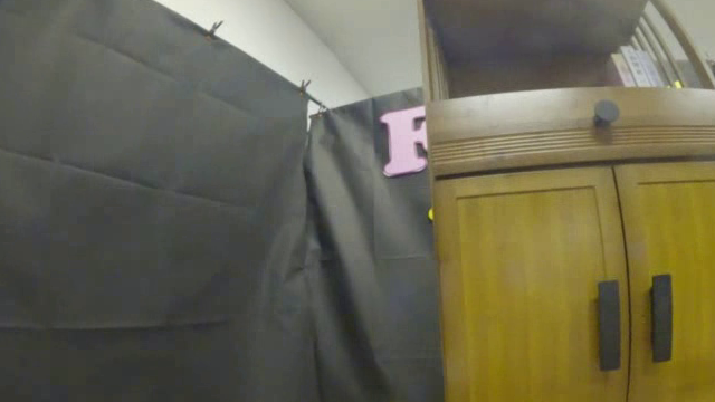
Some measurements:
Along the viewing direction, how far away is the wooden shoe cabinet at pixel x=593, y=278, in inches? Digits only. 18.2
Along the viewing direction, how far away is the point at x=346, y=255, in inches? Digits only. 59.6
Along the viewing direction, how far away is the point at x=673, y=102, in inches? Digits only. 17.1
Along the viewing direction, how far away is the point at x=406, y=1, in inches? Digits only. 96.3
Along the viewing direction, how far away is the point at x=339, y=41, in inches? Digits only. 117.5
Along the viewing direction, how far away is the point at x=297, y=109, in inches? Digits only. 74.5
